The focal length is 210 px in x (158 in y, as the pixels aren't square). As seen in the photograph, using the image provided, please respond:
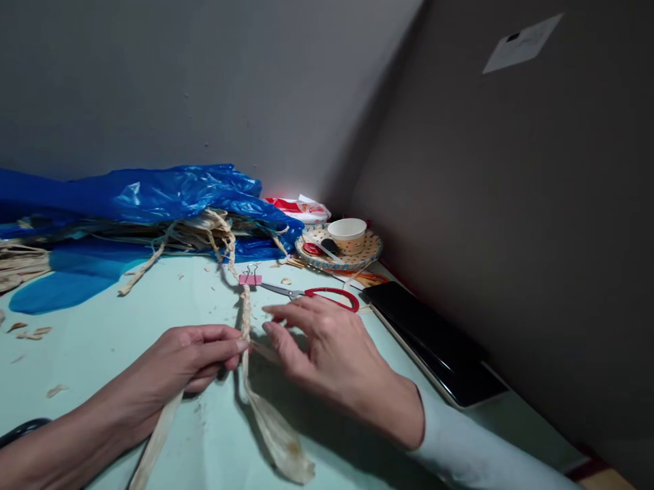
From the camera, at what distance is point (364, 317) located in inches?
12.42

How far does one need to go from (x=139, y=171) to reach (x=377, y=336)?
53.6 centimetres

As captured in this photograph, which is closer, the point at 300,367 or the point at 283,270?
the point at 300,367

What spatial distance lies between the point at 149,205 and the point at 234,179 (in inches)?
6.51

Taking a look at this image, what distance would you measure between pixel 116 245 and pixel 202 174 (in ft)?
0.74

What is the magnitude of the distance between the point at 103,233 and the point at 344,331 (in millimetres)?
454

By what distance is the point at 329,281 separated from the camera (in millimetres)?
367

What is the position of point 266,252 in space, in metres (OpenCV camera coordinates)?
(-0.119, 0.019, 0.397)

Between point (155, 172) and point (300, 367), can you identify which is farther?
point (155, 172)

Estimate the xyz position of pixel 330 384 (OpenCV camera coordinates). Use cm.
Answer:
(0.1, 12.6, 14.5)

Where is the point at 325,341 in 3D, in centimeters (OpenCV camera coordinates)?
(-0.2, 9.5, 15.9)

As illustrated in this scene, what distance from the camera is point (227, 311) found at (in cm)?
26.5

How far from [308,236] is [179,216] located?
25.8 centimetres

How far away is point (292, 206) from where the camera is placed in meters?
0.52

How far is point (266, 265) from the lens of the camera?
0.38m

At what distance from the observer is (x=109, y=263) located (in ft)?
0.93

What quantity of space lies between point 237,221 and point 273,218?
69 mm

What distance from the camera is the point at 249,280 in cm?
29.5

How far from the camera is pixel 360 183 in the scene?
55.8cm

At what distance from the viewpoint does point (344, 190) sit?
564 mm
